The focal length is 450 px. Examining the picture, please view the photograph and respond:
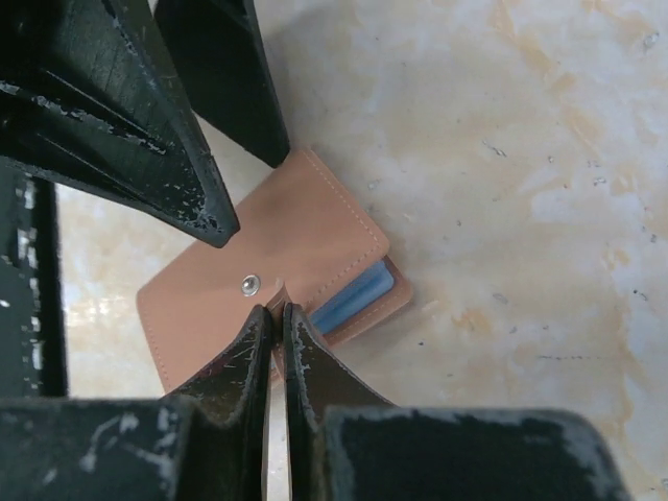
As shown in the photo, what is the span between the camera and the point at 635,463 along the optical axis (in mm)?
173

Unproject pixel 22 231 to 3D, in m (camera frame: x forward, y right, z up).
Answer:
(0.245, -0.181, 0.011)

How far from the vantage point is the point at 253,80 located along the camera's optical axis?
0.606 feet

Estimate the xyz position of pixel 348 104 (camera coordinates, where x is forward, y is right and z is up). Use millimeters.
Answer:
(211, 6, 67)

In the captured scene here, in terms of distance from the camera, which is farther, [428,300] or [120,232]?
[120,232]

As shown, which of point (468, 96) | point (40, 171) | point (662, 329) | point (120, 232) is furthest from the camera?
point (120, 232)

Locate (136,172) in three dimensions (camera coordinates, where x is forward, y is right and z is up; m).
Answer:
(0.135, -0.062, 0.024)

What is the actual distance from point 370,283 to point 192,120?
0.268ft

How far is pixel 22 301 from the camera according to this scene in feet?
0.788

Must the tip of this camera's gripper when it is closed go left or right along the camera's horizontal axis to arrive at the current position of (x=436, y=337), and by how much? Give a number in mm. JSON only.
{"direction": "right", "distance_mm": 60}

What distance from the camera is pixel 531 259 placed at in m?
0.187

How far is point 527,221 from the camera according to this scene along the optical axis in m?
0.189

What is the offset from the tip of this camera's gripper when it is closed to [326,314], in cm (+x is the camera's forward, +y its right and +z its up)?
(2.0, 1.5, -0.2)

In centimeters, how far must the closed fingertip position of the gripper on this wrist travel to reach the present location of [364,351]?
6.3

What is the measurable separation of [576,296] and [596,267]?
0.044 feet

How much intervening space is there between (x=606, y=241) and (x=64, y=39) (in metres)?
0.196

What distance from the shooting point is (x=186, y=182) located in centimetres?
13.5

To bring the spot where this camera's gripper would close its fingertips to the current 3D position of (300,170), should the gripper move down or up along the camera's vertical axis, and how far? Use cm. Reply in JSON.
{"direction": "up", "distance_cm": 5.5}

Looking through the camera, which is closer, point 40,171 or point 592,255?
point 40,171

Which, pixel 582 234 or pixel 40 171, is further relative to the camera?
pixel 582 234

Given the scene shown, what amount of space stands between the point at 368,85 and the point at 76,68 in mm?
129

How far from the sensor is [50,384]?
233mm

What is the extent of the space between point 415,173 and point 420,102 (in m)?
0.032

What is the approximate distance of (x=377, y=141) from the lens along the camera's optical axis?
206 millimetres

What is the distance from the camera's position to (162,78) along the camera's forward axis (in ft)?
0.379

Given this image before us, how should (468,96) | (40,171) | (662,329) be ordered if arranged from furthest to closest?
1. (468,96)
2. (662,329)
3. (40,171)
